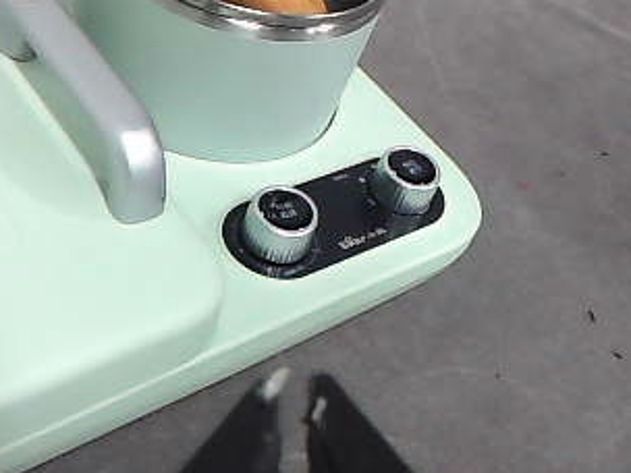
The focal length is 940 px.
The spot at [106, 384] has a depth from the camera of thirty-six centimetres.
From the lens, the spot at [478, 81] is about seventy centimetres away.
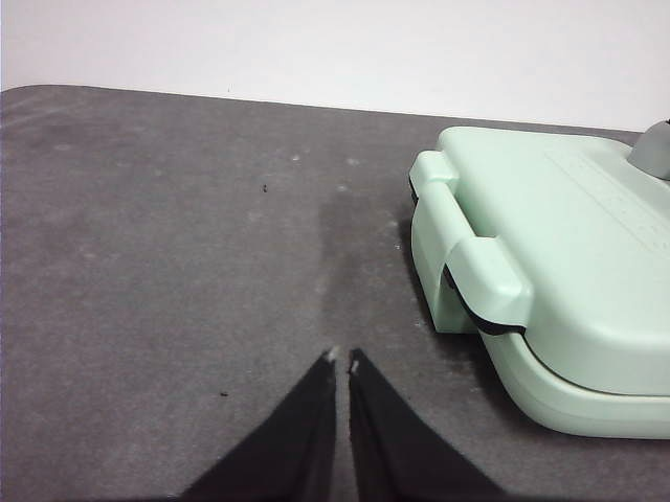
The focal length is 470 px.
The spot at [99, 172] has a depth from the camera of forty-five centimetres.
From the lens, the spot at [567, 251] is about twenty-four centimetres away.
